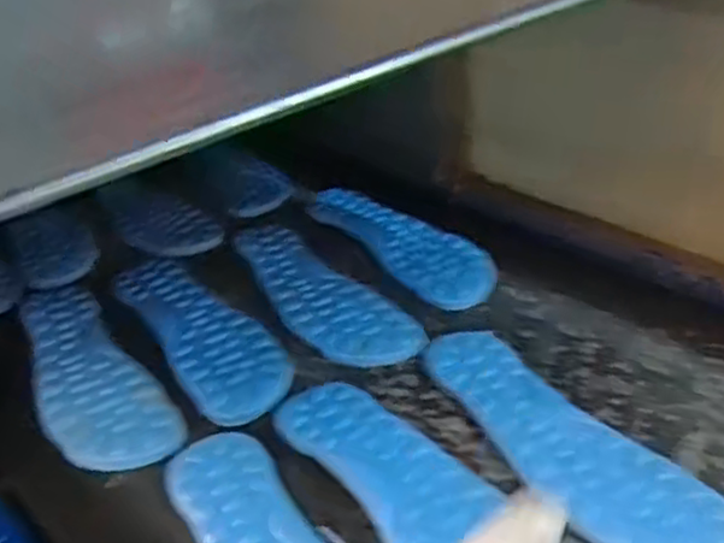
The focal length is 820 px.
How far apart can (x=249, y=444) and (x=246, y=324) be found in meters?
0.150

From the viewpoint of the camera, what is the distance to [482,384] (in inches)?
23.75

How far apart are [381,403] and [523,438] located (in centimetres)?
10.7

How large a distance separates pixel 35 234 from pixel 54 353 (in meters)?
0.185

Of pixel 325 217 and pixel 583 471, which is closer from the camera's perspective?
pixel 583 471

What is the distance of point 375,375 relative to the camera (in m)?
0.641

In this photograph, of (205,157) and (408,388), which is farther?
(205,157)

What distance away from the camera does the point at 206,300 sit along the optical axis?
2.400ft

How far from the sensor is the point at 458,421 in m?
0.590

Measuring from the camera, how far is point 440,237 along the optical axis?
78.6 centimetres

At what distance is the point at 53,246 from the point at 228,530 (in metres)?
0.430

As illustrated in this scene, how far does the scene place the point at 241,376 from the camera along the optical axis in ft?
2.112

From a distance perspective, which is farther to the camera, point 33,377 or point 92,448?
point 33,377

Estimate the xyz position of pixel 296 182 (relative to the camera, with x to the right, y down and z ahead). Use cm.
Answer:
(-7.2, -9.9, 90.9)

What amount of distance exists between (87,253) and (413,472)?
46.1 cm

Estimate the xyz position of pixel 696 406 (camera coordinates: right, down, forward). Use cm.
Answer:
(23.7, 9.6, 58.1)

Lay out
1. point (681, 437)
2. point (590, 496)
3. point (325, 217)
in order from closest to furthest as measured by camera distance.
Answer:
point (590, 496)
point (681, 437)
point (325, 217)

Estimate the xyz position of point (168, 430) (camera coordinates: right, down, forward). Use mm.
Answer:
(-142, 116, 596)

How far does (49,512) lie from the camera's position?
1.794 ft

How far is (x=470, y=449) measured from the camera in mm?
563

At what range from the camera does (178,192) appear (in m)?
0.882

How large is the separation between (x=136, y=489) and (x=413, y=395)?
0.209m

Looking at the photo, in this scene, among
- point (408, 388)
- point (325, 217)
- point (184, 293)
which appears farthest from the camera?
point (325, 217)
